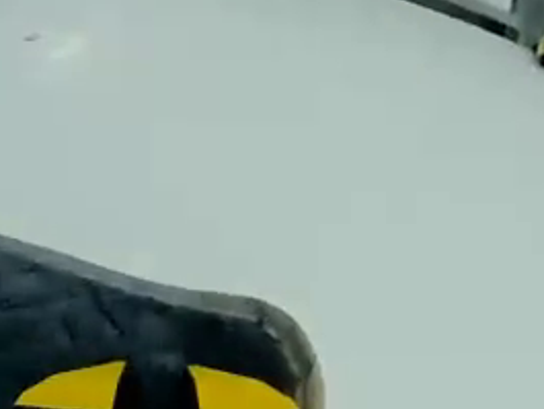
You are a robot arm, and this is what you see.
<question>What's the camera depth reading for pixel (368,38) (millimetres)? Number only.</question>
<answer>473</answer>
<question>Quick one: depth of the white table at (286,130) (millimetres)? Number only.</question>
<answer>259</answer>
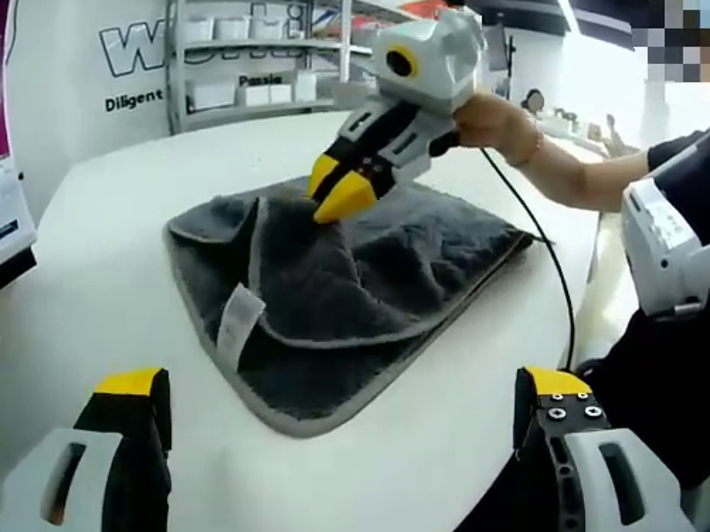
<question>What's the camera depth reading for pixel (139,352) (millimetres)? Number only.</question>
<answer>178</answer>
<question>Quick one: depth of pixel (384,450) (millimetres)? Number only.</question>
<answer>146</answer>
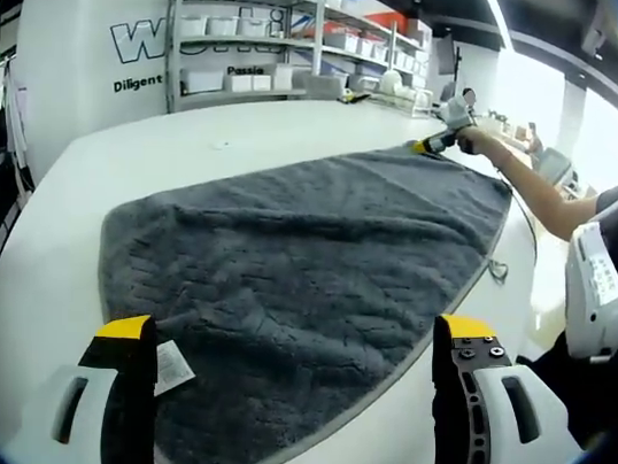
<question>What's the camera depth reading for pixel (92,144) (millimetres)? Number only.</question>
<answer>510</answer>
<question>Quick one: depth of the dark grey terry towel at (300,284) (millimetres)? Number only.</question>
<answer>192</answer>
